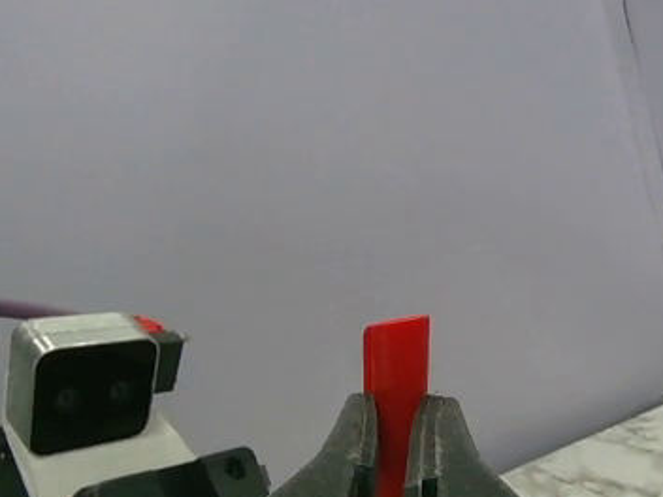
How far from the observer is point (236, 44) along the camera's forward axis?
73.0 centimetres

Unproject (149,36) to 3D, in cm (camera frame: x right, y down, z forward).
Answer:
(-15.9, -18.7, 71.0)

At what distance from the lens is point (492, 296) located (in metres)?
0.820

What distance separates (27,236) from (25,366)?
1.569 ft

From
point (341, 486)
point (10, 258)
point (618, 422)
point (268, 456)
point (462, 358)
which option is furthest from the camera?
point (618, 422)

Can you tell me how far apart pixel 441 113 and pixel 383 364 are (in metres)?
0.678

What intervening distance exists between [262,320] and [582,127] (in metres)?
0.425

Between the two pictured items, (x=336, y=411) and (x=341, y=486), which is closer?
(x=341, y=486)

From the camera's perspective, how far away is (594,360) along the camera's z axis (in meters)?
0.861

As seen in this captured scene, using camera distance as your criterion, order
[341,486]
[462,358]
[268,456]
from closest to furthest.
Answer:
1. [341,486]
2. [268,456]
3. [462,358]

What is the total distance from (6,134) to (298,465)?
16.18 inches

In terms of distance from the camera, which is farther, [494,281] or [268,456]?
[494,281]

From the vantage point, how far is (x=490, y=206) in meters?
0.813

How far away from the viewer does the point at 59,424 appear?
0.253 metres

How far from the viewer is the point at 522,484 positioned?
76.7cm

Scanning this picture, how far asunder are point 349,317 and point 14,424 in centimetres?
53.5

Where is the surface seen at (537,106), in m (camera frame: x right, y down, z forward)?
(0.231, -0.159, 0.824)

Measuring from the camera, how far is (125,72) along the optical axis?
0.705 metres

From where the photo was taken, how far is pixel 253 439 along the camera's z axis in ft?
2.483

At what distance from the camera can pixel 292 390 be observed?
30.17 inches

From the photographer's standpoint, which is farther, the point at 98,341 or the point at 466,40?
the point at 466,40

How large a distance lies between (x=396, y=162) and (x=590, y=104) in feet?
0.828

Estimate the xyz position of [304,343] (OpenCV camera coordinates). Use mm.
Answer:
(-26, 98, 766)
